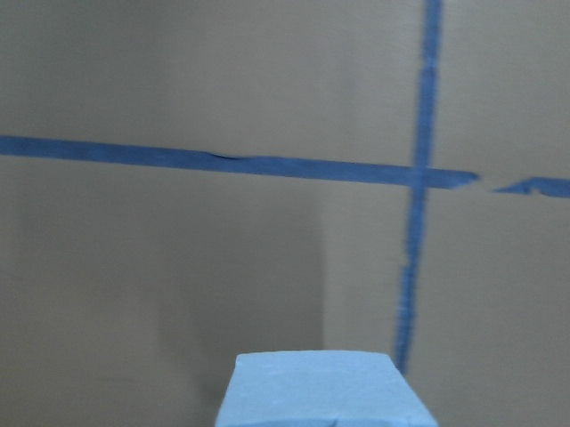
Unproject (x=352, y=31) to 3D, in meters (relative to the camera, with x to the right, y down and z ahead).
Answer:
(0.035, -0.095, 0.214)

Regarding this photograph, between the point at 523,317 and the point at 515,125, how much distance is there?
0.327 feet

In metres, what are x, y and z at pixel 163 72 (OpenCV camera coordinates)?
(-0.062, -0.073, 0.211)

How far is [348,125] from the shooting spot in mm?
213

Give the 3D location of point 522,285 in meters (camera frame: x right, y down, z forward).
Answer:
(0.123, 0.036, 0.214)

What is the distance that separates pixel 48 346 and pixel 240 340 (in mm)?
96

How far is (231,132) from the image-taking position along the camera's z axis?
0.693 ft

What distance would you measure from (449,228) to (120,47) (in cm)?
19.2

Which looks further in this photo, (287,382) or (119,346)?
(119,346)

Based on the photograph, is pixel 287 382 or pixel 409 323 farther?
pixel 409 323

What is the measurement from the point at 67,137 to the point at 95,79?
33mm

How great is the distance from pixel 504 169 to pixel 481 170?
12 mm

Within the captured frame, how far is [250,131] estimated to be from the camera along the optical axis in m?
0.211

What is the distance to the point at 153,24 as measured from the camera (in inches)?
8.32

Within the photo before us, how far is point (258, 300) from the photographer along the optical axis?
8.24 inches

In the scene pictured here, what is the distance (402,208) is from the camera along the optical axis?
213mm

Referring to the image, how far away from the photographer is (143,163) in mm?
209

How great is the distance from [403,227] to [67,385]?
0.187 metres

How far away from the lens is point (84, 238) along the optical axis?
0.208 metres

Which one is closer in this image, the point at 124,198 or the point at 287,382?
the point at 287,382

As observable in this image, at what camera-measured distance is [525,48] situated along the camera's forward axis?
0.710ft
